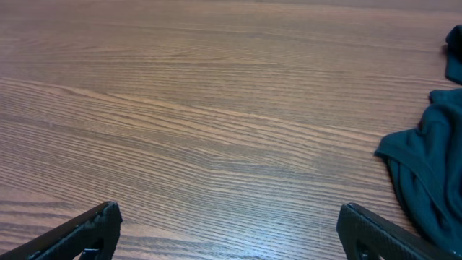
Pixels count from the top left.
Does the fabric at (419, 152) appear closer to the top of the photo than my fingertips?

Yes.

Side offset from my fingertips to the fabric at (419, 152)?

Right by 20.3 cm.

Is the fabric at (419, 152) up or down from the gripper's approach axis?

Down.

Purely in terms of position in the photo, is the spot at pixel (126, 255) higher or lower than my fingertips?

Lower.

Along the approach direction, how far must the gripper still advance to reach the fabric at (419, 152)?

14.4 cm.

